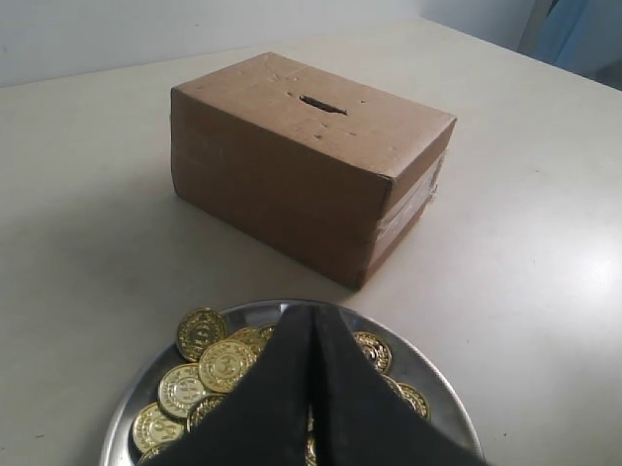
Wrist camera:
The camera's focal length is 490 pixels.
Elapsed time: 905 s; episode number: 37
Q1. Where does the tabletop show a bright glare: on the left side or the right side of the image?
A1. The right side

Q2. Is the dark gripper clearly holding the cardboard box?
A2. No, the gripper is not holding the box; it is over the tray of coins.

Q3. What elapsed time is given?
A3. 905 s

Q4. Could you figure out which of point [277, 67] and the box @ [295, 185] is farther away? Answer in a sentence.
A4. I'd go with point [277, 67].

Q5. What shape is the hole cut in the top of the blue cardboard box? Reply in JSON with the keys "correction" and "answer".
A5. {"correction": "The cardboard box is brown, not blue.", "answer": "a narrow slot"}

